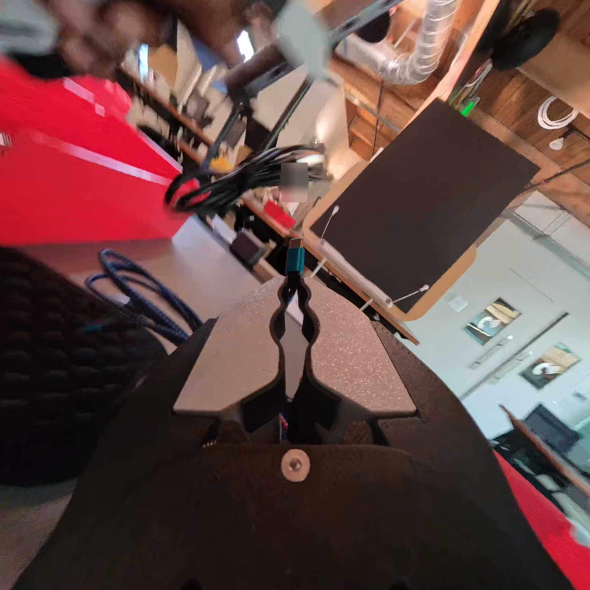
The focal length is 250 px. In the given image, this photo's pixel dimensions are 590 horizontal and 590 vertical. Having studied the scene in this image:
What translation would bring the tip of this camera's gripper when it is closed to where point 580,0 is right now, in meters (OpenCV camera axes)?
(2.215, -2.279, 1.779)

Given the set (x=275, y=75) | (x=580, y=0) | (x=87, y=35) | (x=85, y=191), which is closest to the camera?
(x=87, y=35)

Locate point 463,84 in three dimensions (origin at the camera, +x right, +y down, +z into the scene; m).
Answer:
(1.468, -1.832, 2.156)

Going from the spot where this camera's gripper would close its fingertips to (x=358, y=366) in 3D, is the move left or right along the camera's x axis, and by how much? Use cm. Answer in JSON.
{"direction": "right", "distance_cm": 2.0}

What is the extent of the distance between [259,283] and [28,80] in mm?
437

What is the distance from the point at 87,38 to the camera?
101mm

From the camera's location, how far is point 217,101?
3493 millimetres

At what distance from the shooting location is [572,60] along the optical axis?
2.150 metres

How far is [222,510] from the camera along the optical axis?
44 mm

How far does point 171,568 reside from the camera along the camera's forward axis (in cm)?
3.8

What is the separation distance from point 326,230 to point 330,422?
1.729ft

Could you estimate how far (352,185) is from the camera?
56.9 centimetres

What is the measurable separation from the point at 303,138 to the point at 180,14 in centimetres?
537.9

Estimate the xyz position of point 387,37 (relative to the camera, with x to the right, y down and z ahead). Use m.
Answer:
(1.080, -3.011, 2.896)

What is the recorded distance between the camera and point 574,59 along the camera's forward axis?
214.7 cm

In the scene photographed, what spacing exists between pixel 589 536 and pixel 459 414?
628.8 centimetres

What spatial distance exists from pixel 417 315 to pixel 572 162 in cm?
436.8

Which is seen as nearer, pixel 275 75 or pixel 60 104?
pixel 275 75

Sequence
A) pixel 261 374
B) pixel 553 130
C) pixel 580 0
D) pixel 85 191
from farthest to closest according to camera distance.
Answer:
pixel 553 130 → pixel 580 0 → pixel 85 191 → pixel 261 374

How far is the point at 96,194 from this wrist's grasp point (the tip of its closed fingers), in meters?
0.225

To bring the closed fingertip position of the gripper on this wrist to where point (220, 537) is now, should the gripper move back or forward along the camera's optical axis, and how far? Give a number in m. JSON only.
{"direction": "back", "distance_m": 0.104}

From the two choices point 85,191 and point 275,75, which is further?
point 85,191

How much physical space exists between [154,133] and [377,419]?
3.424 metres

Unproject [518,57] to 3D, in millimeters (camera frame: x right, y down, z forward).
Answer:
(1791, -1897, 1981)

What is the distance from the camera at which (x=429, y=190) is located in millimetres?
552

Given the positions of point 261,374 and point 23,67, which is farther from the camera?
point 23,67

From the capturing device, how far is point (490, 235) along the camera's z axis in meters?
4.086
